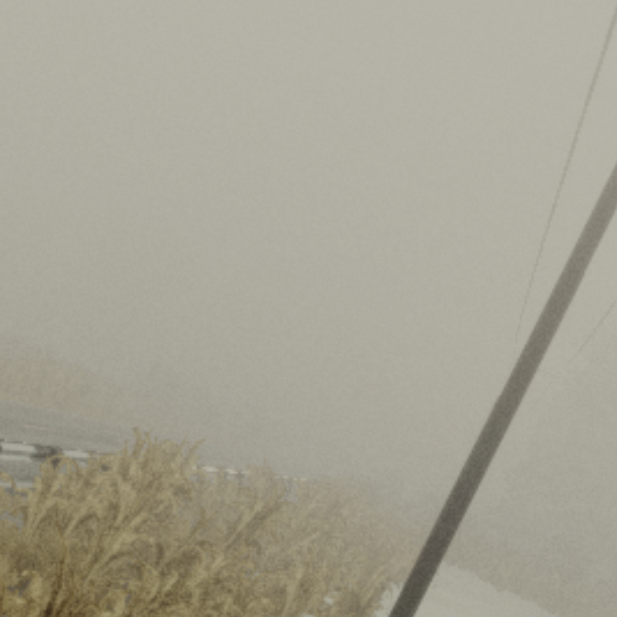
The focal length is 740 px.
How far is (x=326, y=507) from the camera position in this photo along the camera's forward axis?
62.8ft

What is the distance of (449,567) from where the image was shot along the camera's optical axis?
34287 millimetres

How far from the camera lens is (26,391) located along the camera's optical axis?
89.9ft

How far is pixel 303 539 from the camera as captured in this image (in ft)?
49.2

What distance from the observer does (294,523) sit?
49.2 feet

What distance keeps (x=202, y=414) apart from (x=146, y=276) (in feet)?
92.2

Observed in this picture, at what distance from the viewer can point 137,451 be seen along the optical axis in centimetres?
1010

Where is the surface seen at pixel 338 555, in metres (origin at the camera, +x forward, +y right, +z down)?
(16.55, 0.70, 5.63)

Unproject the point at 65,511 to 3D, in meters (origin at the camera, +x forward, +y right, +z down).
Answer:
(8.27, -2.89, 2.40)

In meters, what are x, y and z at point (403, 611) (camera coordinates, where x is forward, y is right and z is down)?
(9.62, 1.26, 4.00)

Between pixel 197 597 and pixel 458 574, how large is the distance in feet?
96.8

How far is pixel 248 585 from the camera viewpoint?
8.90 m

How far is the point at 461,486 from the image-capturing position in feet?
32.5

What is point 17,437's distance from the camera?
15587 millimetres

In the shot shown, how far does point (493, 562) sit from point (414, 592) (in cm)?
2596
